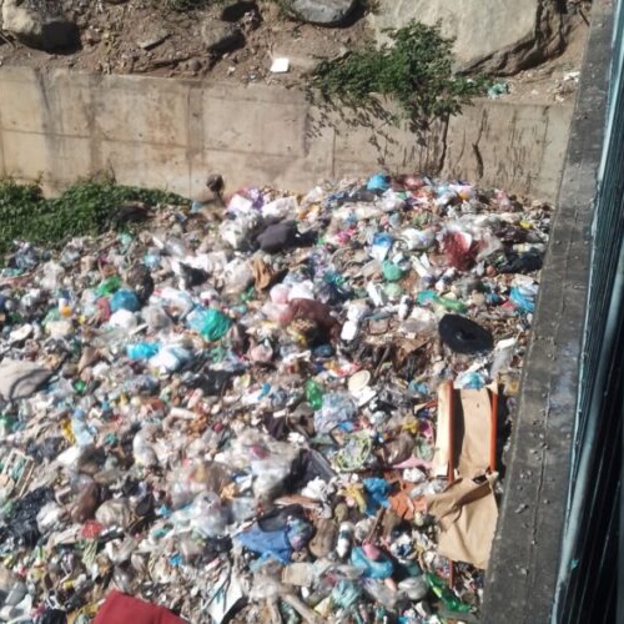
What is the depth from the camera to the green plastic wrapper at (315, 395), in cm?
495.7
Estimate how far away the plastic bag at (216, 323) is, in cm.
557.0
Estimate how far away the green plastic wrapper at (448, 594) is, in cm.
385.2
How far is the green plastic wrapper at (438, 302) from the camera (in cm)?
530.5
